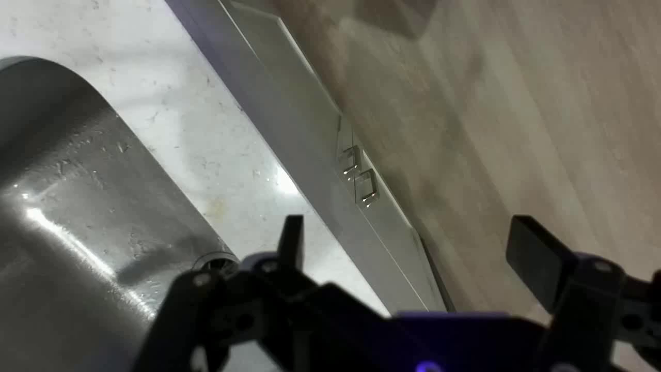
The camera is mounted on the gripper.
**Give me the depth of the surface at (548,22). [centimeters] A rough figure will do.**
106 centimeters

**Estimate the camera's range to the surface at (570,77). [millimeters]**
1110 millimeters

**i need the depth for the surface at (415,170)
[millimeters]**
1287 millimeters

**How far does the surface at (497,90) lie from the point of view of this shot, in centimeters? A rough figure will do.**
115 centimeters

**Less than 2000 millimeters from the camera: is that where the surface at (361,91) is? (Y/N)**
Y

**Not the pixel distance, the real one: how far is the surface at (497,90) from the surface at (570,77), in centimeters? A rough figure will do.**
20 centimeters

